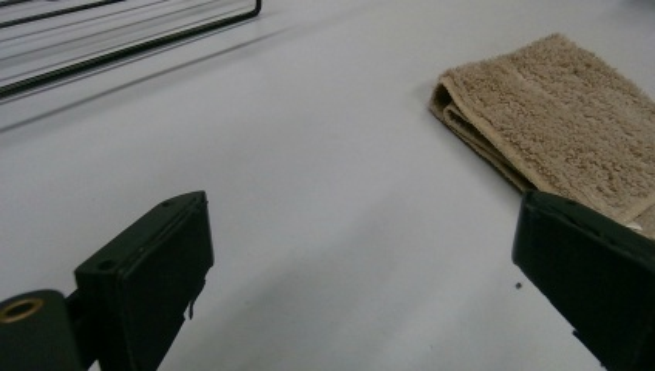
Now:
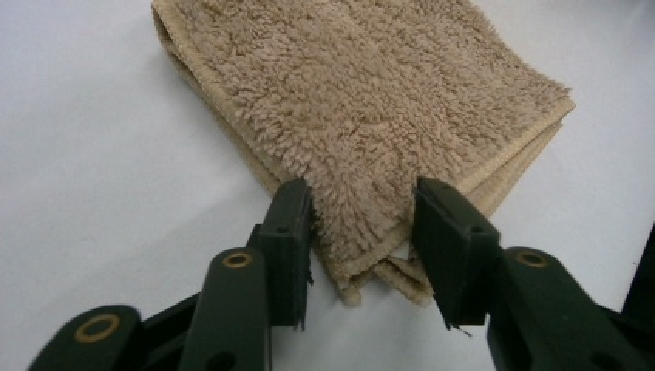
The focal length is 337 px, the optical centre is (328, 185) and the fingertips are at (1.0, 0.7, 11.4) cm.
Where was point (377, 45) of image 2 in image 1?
[567, 106]
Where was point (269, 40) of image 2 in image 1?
[508, 104]
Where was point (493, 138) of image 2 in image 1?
out of view
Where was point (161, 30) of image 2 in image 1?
[434, 96]
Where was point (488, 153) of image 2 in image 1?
out of view
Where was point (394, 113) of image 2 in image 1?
[597, 146]
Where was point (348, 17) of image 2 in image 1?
[541, 89]
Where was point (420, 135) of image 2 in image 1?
[619, 160]
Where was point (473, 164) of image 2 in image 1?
out of view
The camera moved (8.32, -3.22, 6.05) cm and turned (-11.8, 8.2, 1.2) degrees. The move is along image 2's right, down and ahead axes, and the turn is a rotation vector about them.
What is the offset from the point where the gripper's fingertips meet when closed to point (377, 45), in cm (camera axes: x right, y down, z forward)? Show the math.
Match in image 1: (567, 106)
Lens distortion: small
With the camera's turn undone = (567, 106) rotated by (11.8, -8.2, -1.2) degrees = (512, 34)
Shift in x = 512 - 377 = 135 px
Pixels from centre = 512 - 328 = 184 px
Depth = (focal length * move right - pixels from centre * move ahead) / shift = (337 * 8.32 - 184 * 6.05) / 135 = (2803.84 - 1113.2) / 135 = 1690.64 / 135 = 12.5 cm
Right of the camera = (x - centre x) * depth / focal length = (377 - 328) * 12.5 / 337 = 1.8 cm
Down from the camera = (y - centre y) * depth / focal length = (45 - 185) * 12.5 / 337 = -5.2 cm
Offset = (right, down, depth) - fingertips = (1.8, -5.2, 12.5) - (1.0, 0.7, 11.4) = (0.8, -5.9, 1.1) cm
Between the fingers? no
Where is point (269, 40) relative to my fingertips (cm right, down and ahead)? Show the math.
Match in image 1: (508, 104)
Lens distortion: small
With the camera's turn undone = (508, 104) rotated by (11.8, -8.2, -1.2) degrees = (458, 30)
Shift in x = 458 - 269 = 189 px
Pixels from centre = 458 - 328 = 130 px
Depth = (focal length * move right - pixels from centre * move ahead) / shift = (337 * 8.32 - 130 * 6.05) / 189 = (2803.84 - 786.5) / 189 = 2017.34 / 189 = 10.7 cm
Right of the camera = (x - centre x) * depth / focal length = (269 - 328) * 10.7 / 337 = -1.9 cm
Down from the camera = (y - centre y) * depth / focal length = (40 - 185) * 10.7 / 337 = -4.6 cm
Offset = (right, down, depth) - fingertips = (-1.9, -4.6, 10.7) - (1.0, 0.7, 11.4) = (-2.9, -5.3, -0.7) cm
Between the fingers? no
